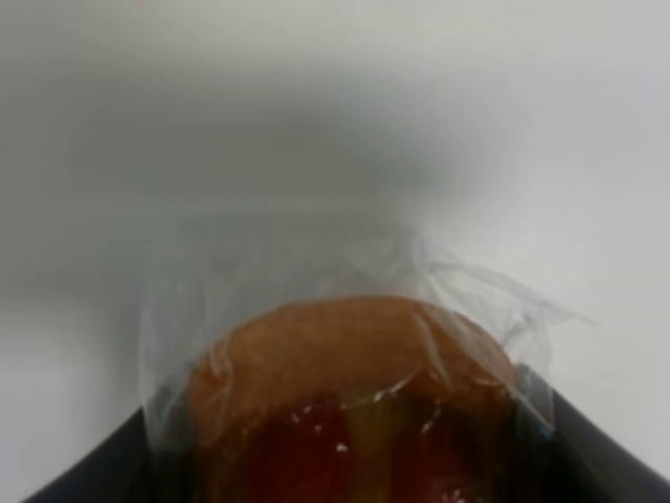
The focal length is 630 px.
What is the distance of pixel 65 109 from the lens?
0.446 feet

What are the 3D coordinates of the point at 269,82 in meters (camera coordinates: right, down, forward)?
(-0.014, -0.038, 0.137)

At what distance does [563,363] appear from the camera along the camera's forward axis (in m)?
0.165

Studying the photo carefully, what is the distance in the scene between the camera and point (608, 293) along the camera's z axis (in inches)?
6.31

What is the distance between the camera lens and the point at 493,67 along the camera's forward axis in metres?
0.140

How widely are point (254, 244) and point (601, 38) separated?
0.090 metres

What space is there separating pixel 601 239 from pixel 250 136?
0.088 meters

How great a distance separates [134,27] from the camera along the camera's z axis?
132mm

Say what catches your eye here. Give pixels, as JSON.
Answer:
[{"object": "clear wrapper", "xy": [314, 272]}]

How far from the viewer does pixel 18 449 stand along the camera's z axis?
0.159 meters

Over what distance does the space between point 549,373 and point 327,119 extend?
3.41 inches

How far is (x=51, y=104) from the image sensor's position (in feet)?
0.444

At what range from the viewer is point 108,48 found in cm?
13.3

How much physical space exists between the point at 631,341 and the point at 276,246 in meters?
0.095

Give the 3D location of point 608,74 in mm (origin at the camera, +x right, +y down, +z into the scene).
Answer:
(62, -40, 143)
